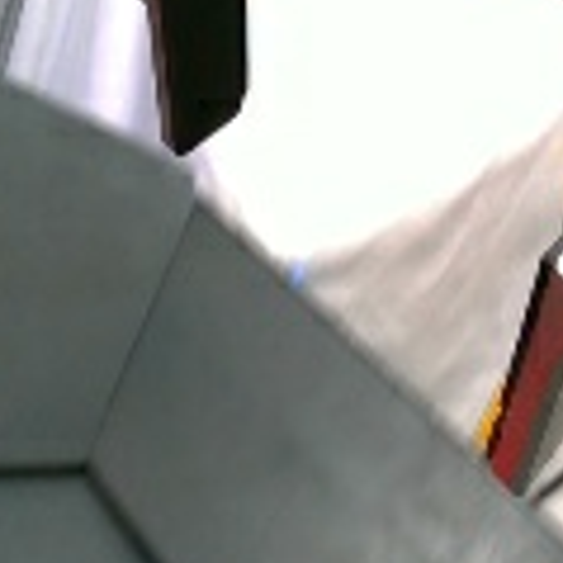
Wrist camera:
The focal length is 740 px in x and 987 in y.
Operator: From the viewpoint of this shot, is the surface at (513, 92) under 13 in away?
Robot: no
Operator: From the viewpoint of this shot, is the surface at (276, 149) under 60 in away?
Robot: yes
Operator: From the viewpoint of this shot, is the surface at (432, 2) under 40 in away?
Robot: yes
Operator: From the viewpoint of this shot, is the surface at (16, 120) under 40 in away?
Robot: yes
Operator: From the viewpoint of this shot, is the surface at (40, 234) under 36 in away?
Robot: yes
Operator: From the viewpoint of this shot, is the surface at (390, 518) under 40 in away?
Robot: yes
